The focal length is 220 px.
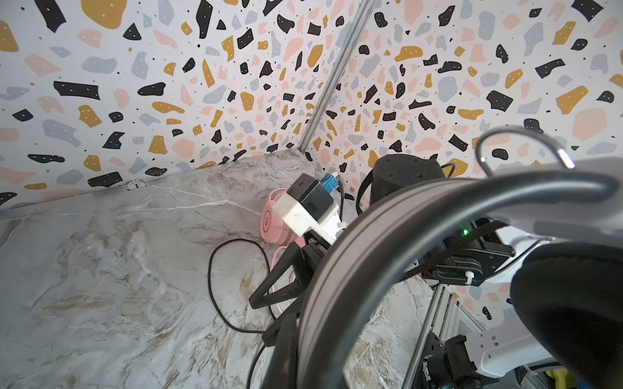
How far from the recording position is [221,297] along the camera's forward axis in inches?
17.45

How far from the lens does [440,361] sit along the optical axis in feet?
1.669

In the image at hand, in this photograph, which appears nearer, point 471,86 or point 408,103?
point 471,86

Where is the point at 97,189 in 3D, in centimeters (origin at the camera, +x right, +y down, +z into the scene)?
(-46.7, -3.3, 48.7)

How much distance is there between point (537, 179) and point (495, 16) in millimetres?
754

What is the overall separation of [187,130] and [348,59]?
57.0cm

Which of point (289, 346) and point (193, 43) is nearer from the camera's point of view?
point (289, 346)

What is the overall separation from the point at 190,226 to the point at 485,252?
539mm

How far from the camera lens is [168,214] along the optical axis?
1.649 feet

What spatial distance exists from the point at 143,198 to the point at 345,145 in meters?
0.667

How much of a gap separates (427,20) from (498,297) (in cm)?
79.9

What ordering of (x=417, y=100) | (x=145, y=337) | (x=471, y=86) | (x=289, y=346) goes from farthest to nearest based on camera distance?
(x=417, y=100) → (x=471, y=86) → (x=145, y=337) → (x=289, y=346)

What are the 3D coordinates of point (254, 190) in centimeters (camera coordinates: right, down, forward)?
(-16.1, -4.0, 66.8)

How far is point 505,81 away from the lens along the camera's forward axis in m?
0.554

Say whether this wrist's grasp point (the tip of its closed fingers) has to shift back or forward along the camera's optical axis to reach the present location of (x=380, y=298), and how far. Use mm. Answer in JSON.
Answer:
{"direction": "back", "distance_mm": 43}

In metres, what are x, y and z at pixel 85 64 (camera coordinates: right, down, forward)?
(-0.348, -0.207, 0.343)

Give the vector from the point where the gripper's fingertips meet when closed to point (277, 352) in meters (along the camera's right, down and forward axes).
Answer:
(-0.009, -0.005, -0.021)

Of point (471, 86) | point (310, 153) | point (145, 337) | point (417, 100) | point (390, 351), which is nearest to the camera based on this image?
point (145, 337)

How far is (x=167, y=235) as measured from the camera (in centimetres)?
47.2

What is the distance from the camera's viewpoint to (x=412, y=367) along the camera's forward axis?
20.74 inches

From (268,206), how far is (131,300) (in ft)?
1.012

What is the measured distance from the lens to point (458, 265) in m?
0.237

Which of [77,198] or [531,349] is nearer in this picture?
[531,349]

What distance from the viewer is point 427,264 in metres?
0.244

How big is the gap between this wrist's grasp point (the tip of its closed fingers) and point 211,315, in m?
0.398

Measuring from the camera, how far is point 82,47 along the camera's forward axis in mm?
329

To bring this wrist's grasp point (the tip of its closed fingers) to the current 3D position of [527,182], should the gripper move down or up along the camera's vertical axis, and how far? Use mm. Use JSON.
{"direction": "up", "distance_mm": 56}
